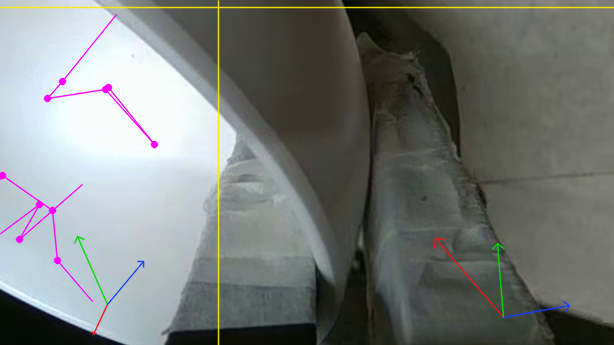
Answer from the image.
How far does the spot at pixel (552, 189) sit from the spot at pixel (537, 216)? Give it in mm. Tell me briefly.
Around 43 mm.
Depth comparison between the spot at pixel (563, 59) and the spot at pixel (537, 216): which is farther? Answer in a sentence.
The more distant is the spot at pixel (537, 216).
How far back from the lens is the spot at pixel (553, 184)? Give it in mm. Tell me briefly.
Approximately 756 mm.
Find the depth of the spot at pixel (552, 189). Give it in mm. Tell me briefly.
Around 758 mm.
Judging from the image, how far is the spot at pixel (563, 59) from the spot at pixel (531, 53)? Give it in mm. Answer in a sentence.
It comes to 31 mm.
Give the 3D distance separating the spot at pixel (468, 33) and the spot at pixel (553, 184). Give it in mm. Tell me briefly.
Straight line: 203 mm.
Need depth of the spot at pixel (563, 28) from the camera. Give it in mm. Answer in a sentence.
I'd say 651 mm.
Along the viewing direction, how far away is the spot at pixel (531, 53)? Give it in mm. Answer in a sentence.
The spot at pixel (531, 53) sits about 678 mm away.
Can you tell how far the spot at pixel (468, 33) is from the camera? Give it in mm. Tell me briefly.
Close to 691 mm.
